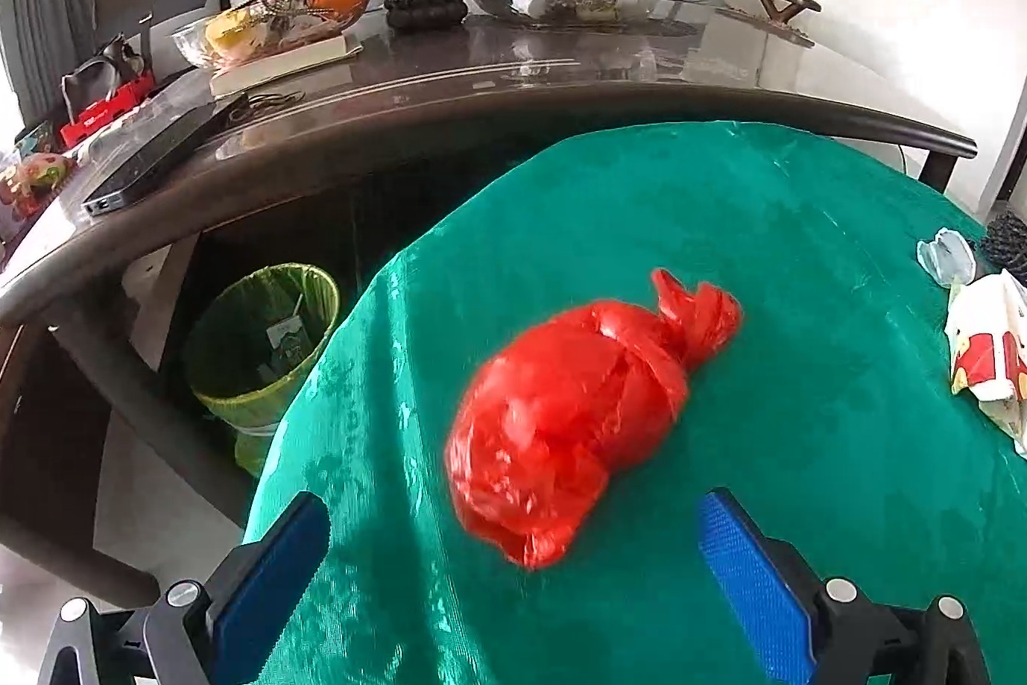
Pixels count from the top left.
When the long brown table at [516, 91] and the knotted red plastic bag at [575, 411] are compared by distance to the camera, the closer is the knotted red plastic bag.
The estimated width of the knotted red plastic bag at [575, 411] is 4.6 cm.
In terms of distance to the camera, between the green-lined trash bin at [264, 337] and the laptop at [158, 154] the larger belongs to the green-lined trash bin.
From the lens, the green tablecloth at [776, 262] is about 19.1 cm away.
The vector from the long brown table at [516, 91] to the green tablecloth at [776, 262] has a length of 19.3 cm.
